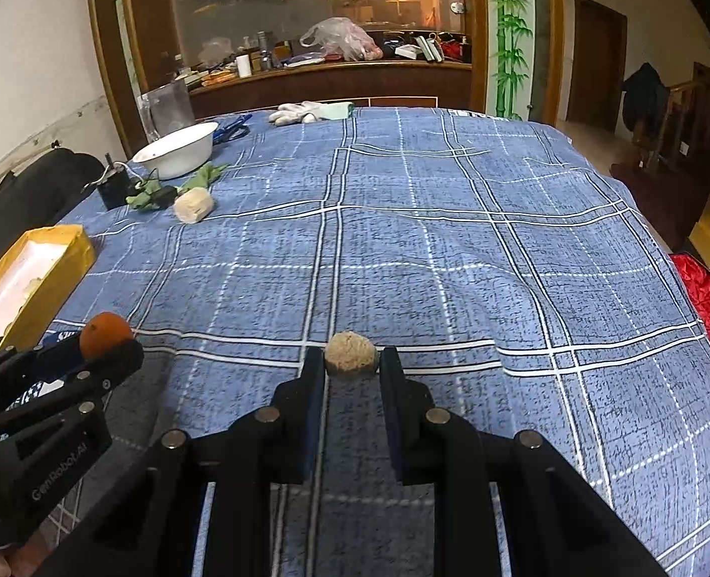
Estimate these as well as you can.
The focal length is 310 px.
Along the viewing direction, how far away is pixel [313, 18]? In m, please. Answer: 0.724m
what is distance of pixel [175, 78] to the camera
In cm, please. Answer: 89.1cm
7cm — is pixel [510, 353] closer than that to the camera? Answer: no
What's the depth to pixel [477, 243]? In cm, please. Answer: 23.7cm
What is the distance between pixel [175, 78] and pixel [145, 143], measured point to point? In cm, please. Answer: 40.8cm
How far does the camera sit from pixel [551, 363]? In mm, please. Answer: 154mm
